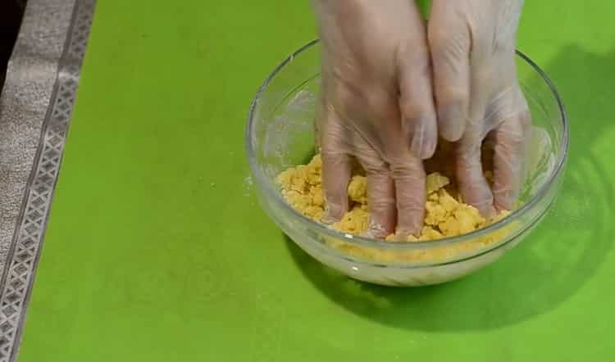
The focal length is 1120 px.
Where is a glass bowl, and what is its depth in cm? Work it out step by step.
Position in the image: (388, 259)
Endpoints: (248, 156), (550, 205)
Apparent size = sqrt((550 - 248)^2 + (205 - 156)^2) = 306 px
True size ≈ 22.6 cm
Distance = focal length * true size / apparent size = 1120 * 22.6 / 306 = 82.7 cm
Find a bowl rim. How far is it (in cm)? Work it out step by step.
Position in the image: (404, 245)
Endpoints: (252, 169), (557, 176)
Apparent size = sqrt((557 - 252)^2 + (176 - 169)^2) = 305 px
True size ≈ 21.4 cm
Distance = focal length * true size / apparent size = 1120 * 21.4 / 305 = 78.6 cm
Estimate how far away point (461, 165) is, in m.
0.812
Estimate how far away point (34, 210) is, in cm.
93.6
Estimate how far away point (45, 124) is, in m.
0.994
